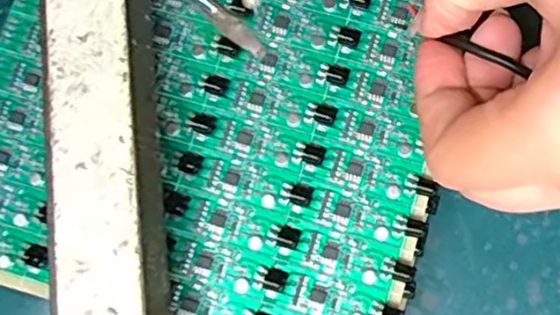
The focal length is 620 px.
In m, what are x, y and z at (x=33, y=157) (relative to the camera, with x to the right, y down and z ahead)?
(-0.078, -0.002, 0.227)

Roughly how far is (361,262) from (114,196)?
0.07 m

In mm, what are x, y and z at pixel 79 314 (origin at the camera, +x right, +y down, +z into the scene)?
(-53, 42, 195)

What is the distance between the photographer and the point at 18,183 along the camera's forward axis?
8.94 inches

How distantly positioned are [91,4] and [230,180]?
0.07 meters

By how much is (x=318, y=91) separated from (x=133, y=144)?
58mm

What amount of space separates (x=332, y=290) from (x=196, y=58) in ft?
0.29

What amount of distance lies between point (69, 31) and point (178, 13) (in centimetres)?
3.4

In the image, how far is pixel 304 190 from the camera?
20.5 centimetres

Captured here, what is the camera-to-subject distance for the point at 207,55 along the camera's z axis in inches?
8.50

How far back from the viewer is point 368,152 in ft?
0.66

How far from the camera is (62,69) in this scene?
0.664 feet

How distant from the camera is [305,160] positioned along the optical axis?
0.674ft

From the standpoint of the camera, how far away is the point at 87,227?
0.645 feet

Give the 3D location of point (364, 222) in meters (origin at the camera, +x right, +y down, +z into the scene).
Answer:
(0.027, 0.020, 0.199)

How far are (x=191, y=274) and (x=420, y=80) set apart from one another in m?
0.09

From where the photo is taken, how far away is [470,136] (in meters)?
0.15

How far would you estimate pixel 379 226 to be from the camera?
19.8 cm
